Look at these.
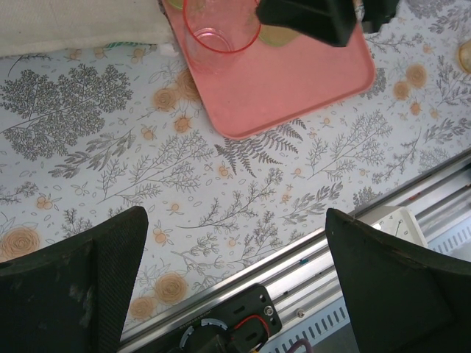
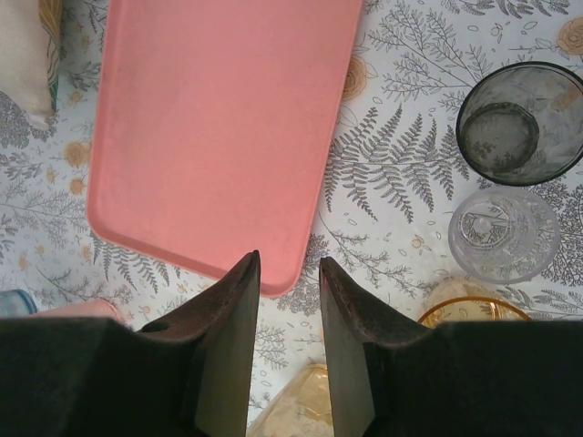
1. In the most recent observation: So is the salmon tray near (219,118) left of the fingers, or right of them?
Left.
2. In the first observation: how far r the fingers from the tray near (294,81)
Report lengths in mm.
319 mm.
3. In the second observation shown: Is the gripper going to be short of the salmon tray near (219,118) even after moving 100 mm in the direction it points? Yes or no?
Yes.
